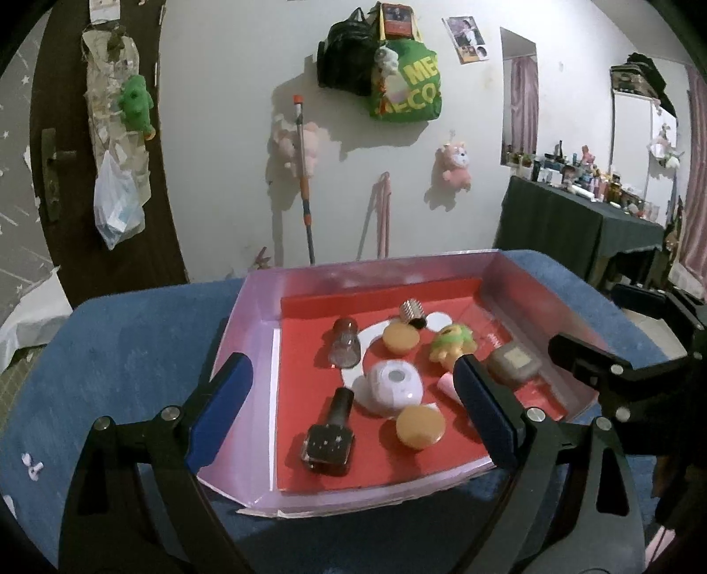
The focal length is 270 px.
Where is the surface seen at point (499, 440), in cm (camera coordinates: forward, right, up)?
(6.4, 4.5, -4.9)

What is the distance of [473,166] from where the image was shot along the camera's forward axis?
1.262m

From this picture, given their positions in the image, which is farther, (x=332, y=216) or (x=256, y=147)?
(x=332, y=216)

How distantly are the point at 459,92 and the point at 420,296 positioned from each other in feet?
4.244

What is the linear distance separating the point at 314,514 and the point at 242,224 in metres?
1.305

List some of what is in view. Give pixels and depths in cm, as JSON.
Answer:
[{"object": "white wall", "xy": [220, 132], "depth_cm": 99.5}, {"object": "dark square nail polish bottle", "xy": [329, 439], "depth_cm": 16.5}, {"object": "white rounded case", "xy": [391, 387], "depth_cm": 20.2}]

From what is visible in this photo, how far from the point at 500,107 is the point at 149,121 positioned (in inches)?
65.63

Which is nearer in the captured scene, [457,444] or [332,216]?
[457,444]

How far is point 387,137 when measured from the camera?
1138 millimetres

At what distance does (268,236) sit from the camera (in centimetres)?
129.3

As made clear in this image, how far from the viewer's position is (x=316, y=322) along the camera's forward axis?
1.011 ft

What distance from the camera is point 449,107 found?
1.084 metres

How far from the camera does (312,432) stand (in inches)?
6.70

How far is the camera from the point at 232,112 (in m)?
0.957

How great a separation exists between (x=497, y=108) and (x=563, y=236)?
763mm

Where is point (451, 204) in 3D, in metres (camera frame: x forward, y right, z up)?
(1.361, 0.545, 0.417)

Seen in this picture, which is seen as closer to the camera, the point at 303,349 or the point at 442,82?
the point at 303,349

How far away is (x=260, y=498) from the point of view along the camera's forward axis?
0.138m
